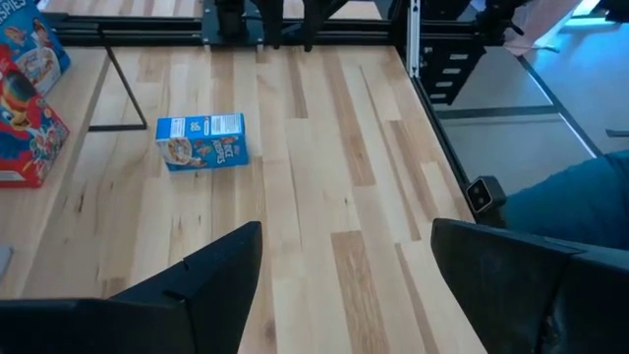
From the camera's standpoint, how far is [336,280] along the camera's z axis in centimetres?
42.6

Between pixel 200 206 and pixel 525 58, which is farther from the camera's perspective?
pixel 525 58

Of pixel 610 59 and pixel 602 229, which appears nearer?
pixel 602 229

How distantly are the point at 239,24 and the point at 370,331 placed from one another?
0.610 metres

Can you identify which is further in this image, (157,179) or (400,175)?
(400,175)

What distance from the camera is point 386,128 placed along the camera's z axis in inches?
23.44

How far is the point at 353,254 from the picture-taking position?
1.477ft

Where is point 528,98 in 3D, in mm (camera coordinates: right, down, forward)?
(1431, -551, 2142)

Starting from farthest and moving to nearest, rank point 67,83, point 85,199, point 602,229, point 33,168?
point 602,229 → point 85,199 → point 67,83 → point 33,168

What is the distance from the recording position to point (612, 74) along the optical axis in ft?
7.930

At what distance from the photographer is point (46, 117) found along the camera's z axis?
0.298 m

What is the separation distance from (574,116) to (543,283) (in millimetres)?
2652

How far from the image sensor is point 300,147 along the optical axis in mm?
546

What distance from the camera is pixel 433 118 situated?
0.620m

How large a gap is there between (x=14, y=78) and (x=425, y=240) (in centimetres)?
49.5

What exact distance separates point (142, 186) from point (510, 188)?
1.763m

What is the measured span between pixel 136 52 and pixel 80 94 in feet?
1.084

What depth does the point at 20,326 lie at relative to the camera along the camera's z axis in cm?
3.5

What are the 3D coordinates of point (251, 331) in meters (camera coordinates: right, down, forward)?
(-0.080, 0.183, 0.381)

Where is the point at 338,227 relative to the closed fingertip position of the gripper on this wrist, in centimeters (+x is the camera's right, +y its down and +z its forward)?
(2.1, 5.1, 36.1)

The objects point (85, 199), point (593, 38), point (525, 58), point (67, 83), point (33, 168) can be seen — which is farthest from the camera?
point (593, 38)

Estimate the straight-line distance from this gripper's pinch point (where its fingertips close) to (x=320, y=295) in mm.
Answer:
331

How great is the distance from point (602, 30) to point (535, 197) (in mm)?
3087

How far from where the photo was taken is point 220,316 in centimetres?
7.2

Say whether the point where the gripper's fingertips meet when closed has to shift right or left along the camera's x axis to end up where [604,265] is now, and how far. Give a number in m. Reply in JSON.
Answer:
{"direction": "right", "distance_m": 0.038}

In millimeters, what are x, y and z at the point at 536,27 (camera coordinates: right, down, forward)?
(1736, -1215, 2499)

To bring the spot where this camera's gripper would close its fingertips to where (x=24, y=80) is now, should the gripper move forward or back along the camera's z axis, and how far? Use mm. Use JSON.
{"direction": "forward", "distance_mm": 163}
